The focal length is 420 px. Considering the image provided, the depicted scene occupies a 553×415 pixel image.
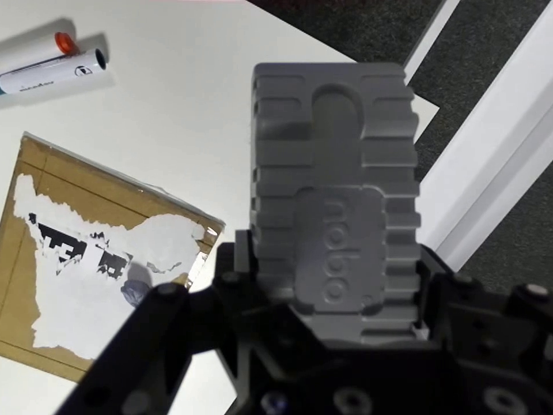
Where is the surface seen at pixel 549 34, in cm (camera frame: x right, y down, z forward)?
(24.9, -15.9, 40.1)

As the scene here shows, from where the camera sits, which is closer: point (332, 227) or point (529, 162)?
point (332, 227)

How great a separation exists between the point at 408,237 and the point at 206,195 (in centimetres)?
27.8

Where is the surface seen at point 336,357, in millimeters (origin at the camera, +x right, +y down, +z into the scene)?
(13, 32, 91)

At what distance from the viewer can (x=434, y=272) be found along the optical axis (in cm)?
13.8

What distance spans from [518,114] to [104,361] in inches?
18.17

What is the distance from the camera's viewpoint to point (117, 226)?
1.326 feet

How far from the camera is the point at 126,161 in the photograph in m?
0.378

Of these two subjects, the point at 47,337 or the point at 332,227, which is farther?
the point at 47,337

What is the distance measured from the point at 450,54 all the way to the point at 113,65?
0.869m

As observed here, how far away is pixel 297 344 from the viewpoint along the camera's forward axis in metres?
0.092

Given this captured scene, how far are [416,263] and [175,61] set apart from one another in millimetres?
275

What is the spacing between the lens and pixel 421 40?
800mm

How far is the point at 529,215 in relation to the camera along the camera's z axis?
1201 mm

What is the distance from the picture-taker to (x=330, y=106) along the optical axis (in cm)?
14.4

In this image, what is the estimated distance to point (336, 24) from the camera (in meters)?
0.962

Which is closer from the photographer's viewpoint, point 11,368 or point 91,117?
point 91,117

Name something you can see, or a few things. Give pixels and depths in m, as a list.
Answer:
- white table (181,98): 0.356 m
- brown backing board (9,276): 0.425 m
- grey ridged whiteboard eraser (337,144): 0.141 m
